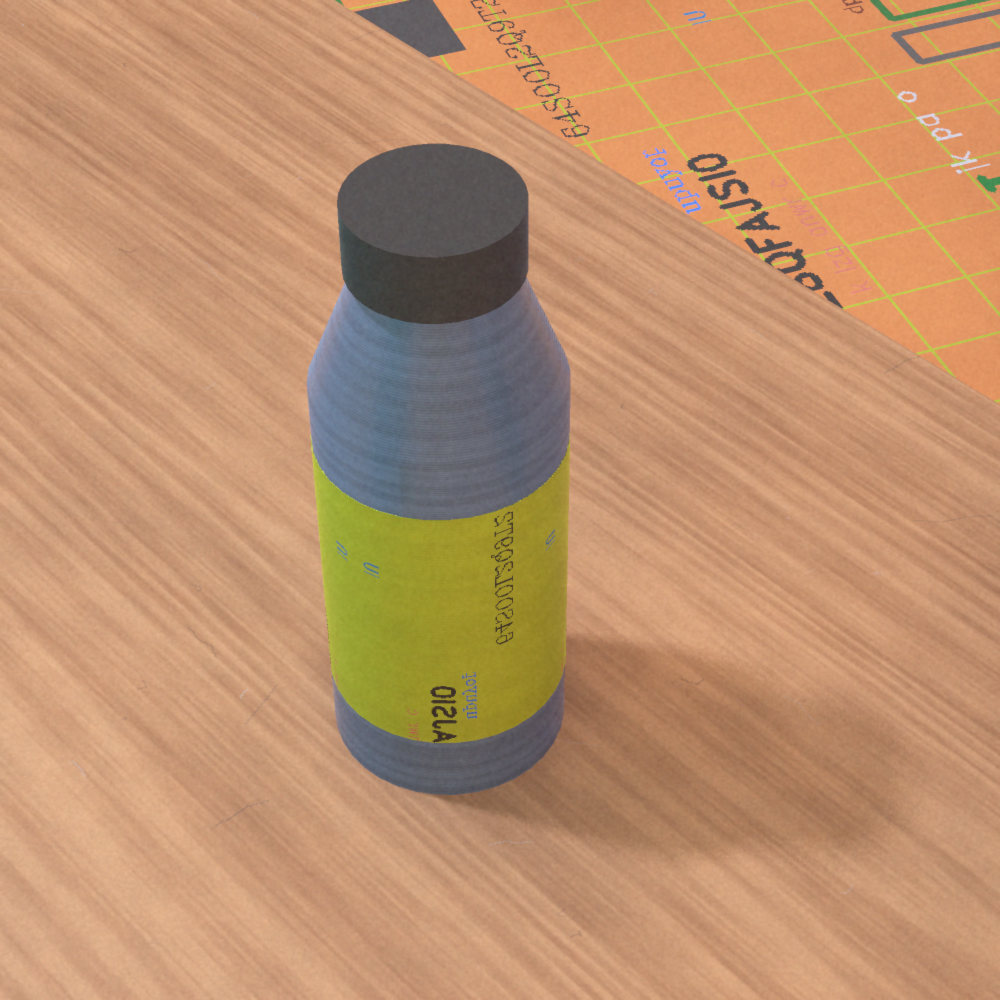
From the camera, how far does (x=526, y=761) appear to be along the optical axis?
0.42m

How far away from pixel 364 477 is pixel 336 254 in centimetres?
18.0

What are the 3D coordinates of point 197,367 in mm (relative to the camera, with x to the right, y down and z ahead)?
(-68, -30, 505)

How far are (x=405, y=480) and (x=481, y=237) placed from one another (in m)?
0.04

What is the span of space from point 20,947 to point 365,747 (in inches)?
2.82

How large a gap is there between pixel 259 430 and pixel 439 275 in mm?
157

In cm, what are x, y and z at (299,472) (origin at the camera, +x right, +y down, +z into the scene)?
(-4.3, -0.6, 48.0)

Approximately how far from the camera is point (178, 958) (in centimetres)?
39.0

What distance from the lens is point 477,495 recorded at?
0.36 meters

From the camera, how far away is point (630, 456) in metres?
0.48

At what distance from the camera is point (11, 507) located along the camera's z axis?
0.47m

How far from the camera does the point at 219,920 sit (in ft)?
1.30

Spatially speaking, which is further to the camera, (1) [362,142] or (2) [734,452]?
(1) [362,142]

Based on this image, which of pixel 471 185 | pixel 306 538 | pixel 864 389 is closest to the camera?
pixel 471 185

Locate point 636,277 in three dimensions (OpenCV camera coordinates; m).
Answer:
(0.032, -0.053, 0.528)

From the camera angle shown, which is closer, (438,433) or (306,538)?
(438,433)

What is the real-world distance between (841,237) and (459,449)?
21.1cm

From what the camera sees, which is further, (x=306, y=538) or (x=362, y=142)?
(x=362, y=142)

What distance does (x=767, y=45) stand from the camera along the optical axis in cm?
60.2

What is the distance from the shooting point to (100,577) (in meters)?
0.46

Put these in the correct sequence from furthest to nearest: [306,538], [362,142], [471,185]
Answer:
[362,142] → [306,538] → [471,185]

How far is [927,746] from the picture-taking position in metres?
0.42
